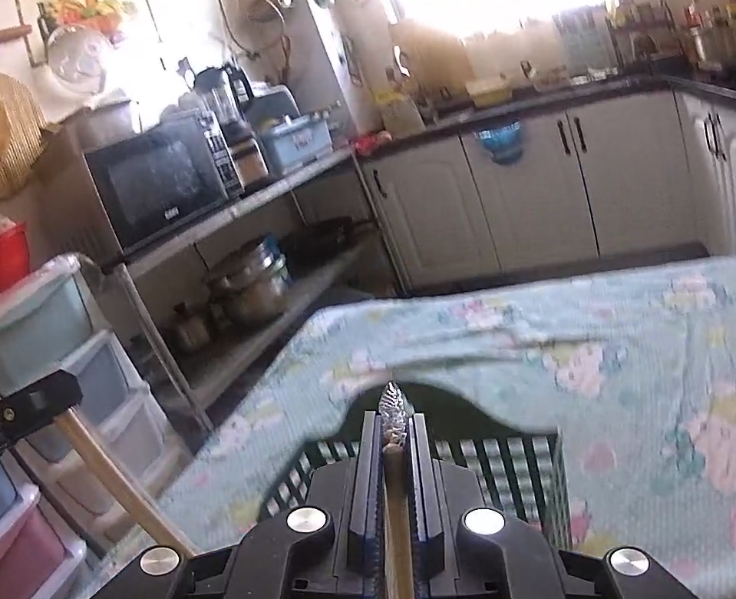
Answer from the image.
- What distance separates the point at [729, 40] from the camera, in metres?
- Approx. 0.981 m.
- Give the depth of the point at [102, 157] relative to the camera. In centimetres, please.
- Approx. 92.0 cm.
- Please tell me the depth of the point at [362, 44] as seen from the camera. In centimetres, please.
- Approx. 213.7 cm.
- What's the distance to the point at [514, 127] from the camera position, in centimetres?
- Approx. 151.0 cm.
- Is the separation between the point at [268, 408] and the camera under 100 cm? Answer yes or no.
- Yes.
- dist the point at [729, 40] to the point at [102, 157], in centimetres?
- Approx. 179.8 cm.
